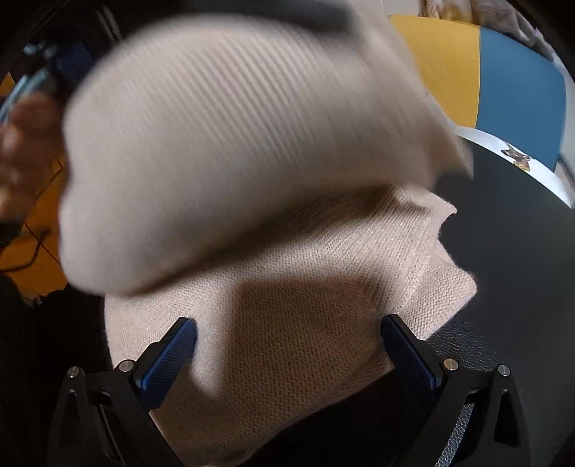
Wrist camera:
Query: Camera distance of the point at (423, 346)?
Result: 74 mm
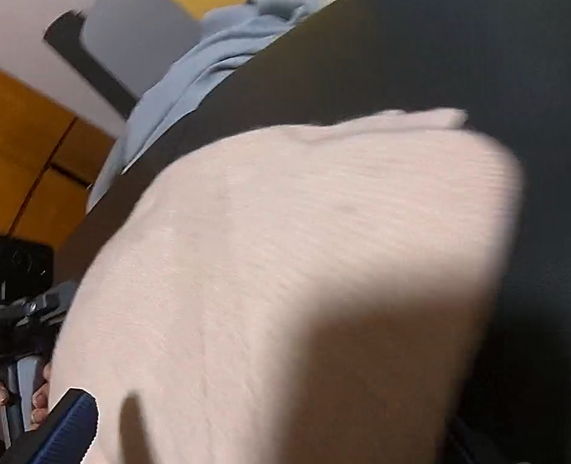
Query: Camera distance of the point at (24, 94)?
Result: 1320 mm
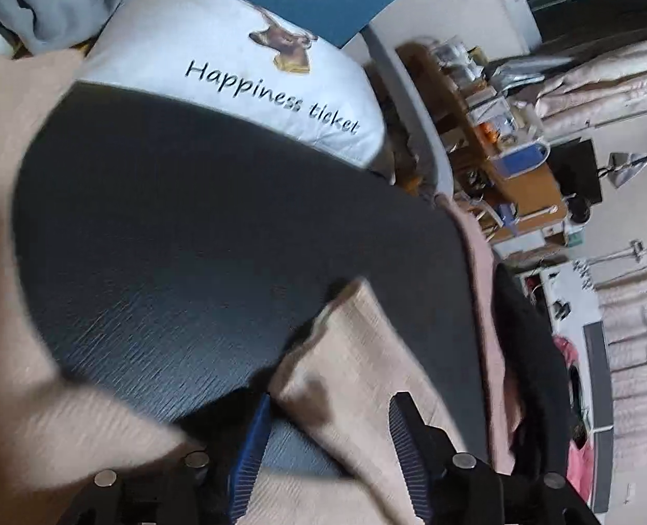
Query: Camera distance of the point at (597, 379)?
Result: 1795 mm
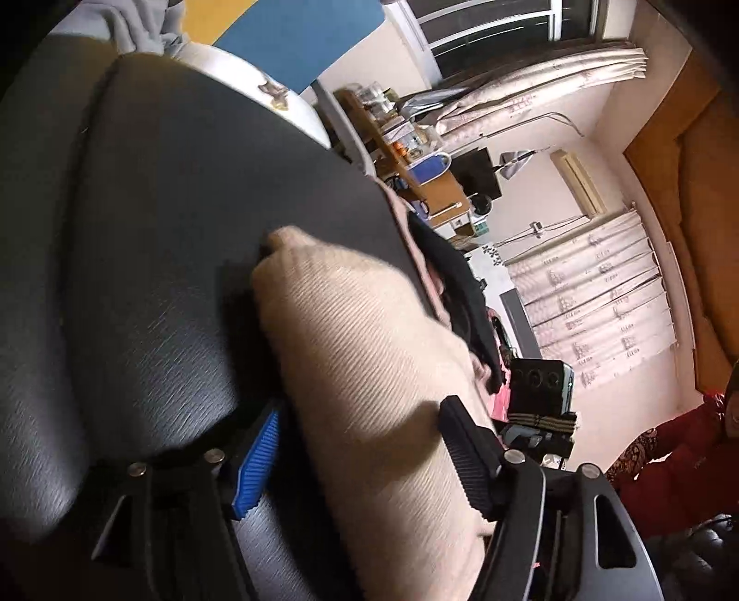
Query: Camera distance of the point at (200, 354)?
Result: 112 mm
